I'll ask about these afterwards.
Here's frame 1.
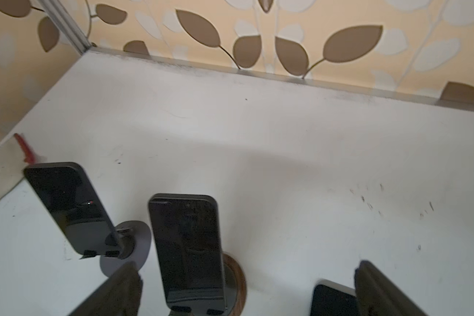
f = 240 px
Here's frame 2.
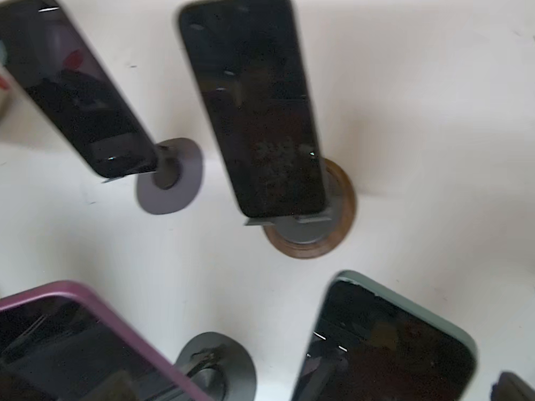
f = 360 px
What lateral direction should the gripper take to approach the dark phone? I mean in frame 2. right
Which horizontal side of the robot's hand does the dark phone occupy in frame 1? left
